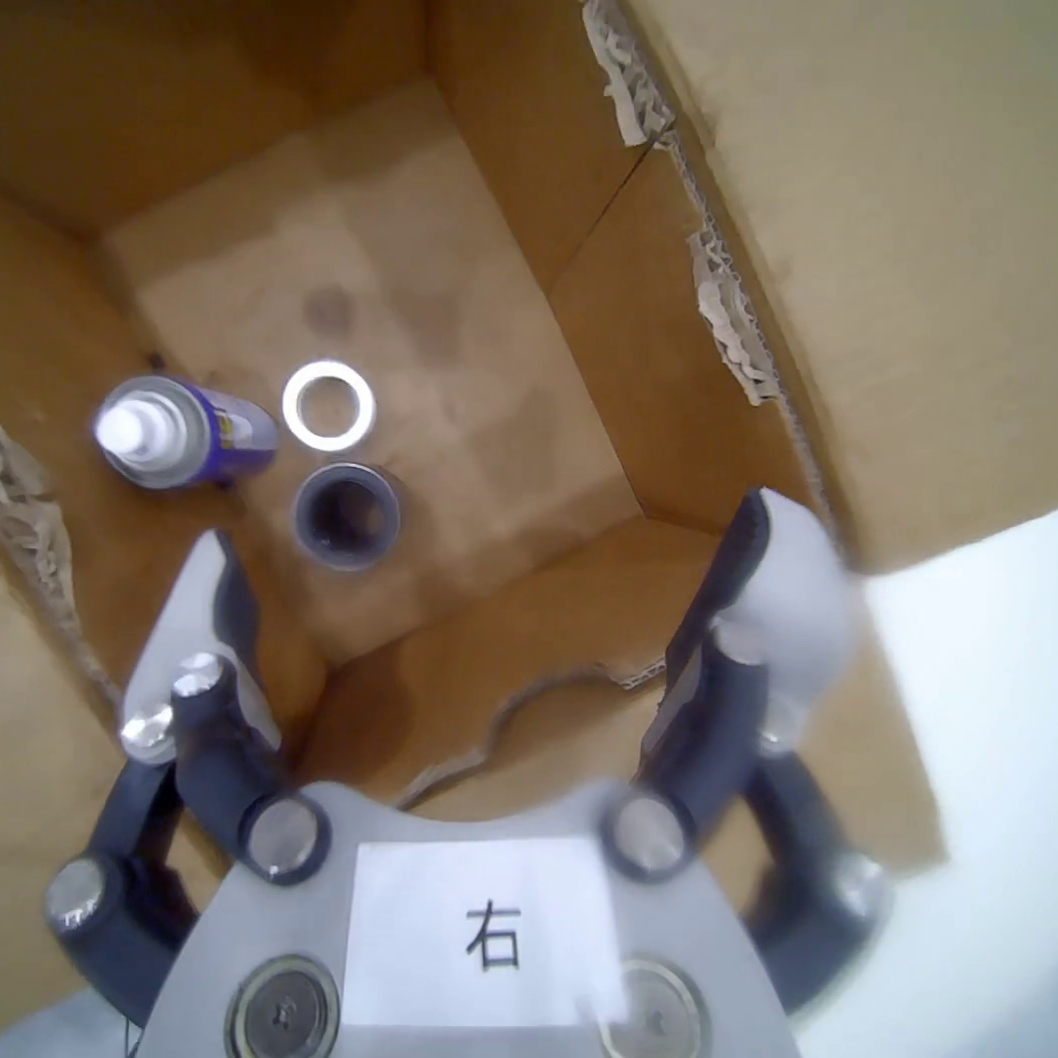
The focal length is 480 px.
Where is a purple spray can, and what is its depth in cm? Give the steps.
Position in the image: (184, 432)
Edge pixels: (169, 490), (198, 387)
Apparent size = √((198 - 169)² + (490 - 387)²) = 107 px
Real size ≈ 4.4 cm
Distance from the camera = focal length · real size / apparent size = 480 · 4.4 / 107 = 19.7 cm
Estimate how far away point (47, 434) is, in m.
0.167
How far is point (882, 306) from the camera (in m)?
0.126
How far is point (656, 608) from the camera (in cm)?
18.1
